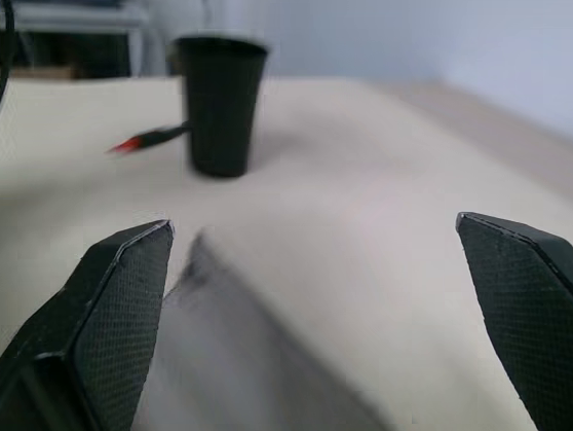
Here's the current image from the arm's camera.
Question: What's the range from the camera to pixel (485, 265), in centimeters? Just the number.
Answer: 8.9

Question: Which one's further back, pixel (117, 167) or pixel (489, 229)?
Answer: pixel (117, 167)

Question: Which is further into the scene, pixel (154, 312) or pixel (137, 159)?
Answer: pixel (137, 159)

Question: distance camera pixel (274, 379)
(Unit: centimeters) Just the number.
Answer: 19.6

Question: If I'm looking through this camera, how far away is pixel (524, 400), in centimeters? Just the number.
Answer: 7.5

